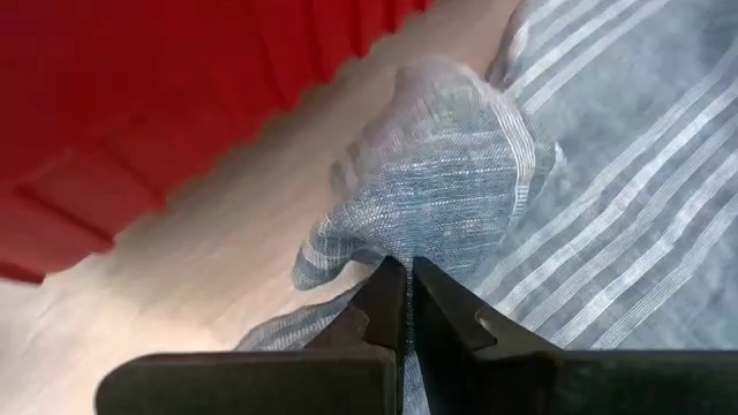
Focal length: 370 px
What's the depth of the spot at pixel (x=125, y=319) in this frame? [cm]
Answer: 22 centimetres
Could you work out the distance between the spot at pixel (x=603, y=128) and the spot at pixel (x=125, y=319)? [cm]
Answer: 32 centimetres
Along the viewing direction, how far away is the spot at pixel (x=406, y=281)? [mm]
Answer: 90 millimetres
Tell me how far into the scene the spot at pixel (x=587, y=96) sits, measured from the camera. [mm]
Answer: 252 millimetres
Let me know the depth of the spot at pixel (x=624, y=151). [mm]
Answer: 239 millimetres
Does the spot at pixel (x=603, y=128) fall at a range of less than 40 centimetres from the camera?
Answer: Yes
